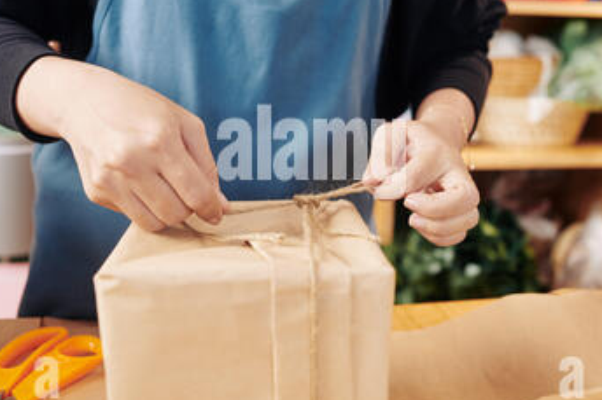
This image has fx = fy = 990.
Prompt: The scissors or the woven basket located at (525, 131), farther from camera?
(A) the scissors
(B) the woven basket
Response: B

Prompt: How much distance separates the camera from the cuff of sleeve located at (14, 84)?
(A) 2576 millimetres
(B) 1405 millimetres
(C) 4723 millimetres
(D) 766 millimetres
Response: D

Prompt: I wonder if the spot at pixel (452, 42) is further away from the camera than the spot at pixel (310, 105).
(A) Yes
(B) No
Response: A

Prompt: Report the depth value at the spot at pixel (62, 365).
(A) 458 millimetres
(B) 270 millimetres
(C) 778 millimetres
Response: C

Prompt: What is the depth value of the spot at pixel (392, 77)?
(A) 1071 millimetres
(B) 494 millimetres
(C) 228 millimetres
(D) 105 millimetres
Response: A

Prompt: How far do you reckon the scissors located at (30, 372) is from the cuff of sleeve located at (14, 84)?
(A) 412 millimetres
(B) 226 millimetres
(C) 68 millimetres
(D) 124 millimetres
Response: B

